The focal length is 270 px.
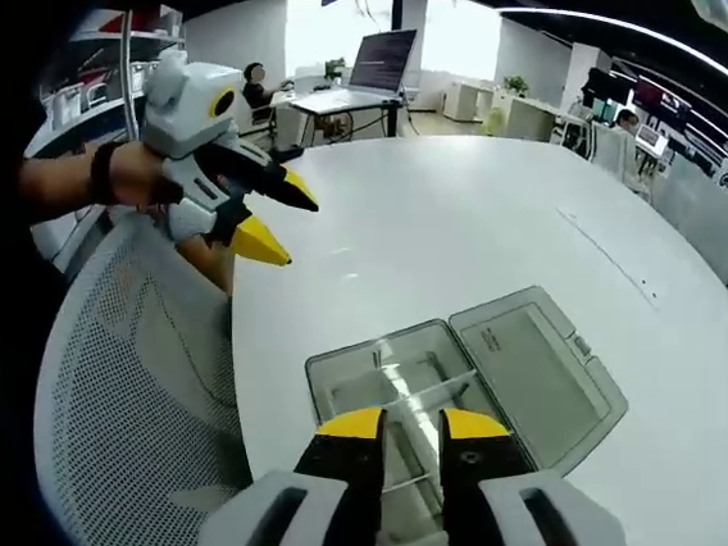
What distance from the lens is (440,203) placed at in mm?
443

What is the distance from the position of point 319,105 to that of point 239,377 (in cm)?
75.9

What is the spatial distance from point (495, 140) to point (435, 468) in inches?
37.66

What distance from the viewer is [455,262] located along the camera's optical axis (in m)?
0.333

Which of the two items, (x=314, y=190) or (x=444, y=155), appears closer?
(x=314, y=190)

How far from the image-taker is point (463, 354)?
7.67 inches

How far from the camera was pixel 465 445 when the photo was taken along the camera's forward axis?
0.071 m

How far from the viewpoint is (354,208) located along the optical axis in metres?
0.437

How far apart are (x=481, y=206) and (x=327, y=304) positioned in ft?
1.042

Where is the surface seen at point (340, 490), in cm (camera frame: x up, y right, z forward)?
(-5.7, -0.9, 5.5)

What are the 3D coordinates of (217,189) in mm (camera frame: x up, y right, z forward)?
(66, -117, 184)

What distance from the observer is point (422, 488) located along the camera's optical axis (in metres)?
0.154

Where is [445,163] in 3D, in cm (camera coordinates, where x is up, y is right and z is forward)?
(26.0, 18.3, 58.2)

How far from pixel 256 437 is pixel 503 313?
9.96 inches

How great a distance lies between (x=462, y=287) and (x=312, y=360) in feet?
0.636

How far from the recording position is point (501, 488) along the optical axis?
45mm

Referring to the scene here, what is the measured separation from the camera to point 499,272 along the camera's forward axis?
31.7cm

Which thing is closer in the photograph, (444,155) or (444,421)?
(444,421)

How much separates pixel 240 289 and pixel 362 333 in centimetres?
17.0

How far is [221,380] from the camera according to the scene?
0.783ft

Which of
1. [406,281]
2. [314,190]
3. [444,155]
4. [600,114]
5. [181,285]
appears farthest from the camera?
[600,114]

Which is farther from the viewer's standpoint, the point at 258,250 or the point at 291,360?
the point at 291,360

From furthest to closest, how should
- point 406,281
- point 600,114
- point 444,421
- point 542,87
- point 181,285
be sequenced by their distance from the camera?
point 542,87, point 600,114, point 406,281, point 181,285, point 444,421
